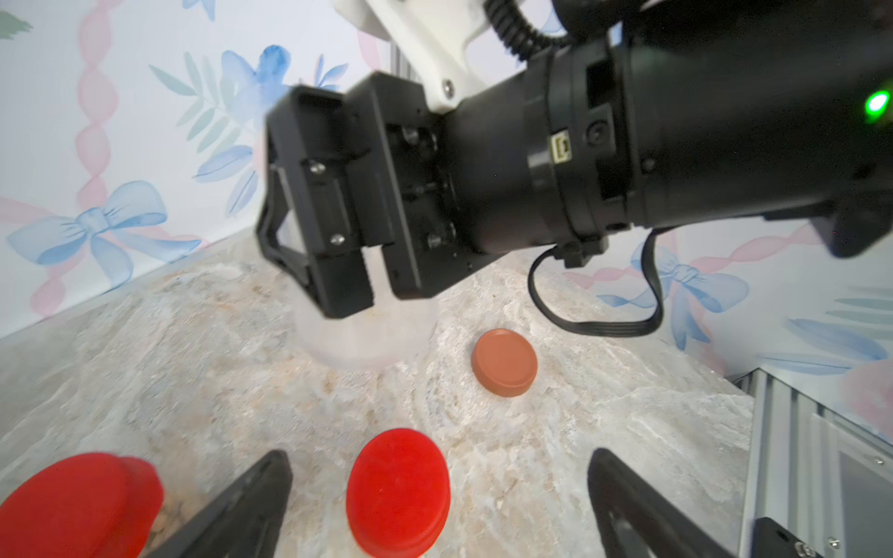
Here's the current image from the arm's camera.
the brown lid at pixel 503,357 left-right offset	Right 79 mm
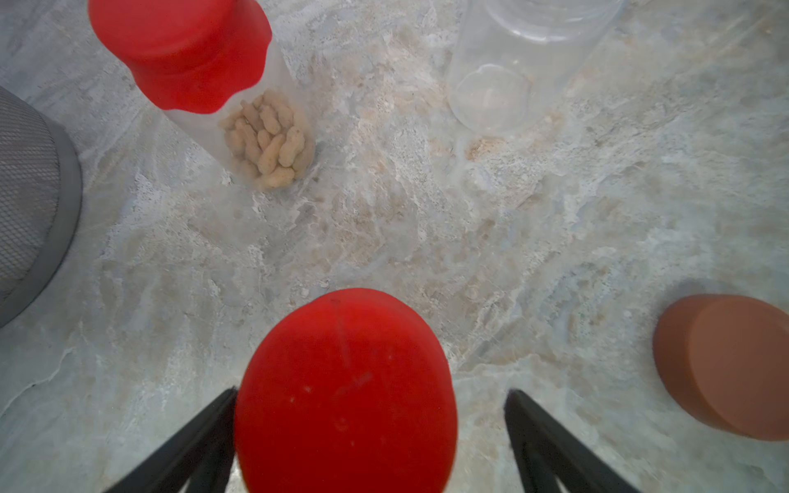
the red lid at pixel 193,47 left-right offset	Left 78 mm
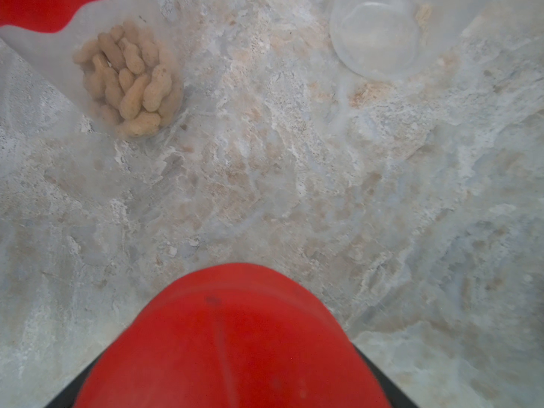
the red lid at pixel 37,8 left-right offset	Left 71 mm
